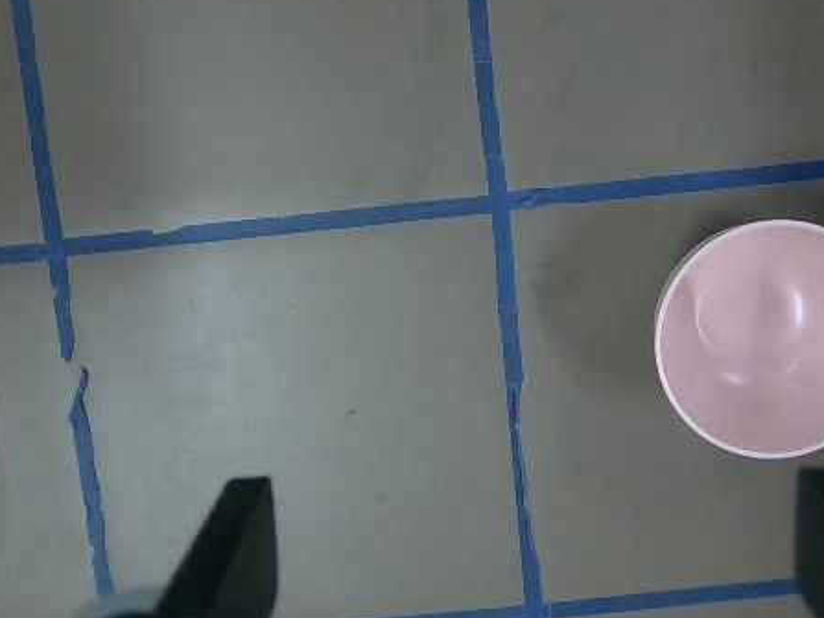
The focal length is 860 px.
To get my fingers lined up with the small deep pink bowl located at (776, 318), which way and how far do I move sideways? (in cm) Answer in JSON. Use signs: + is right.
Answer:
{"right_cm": 15.7}
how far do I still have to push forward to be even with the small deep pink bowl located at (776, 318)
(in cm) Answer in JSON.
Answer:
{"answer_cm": 31.1}
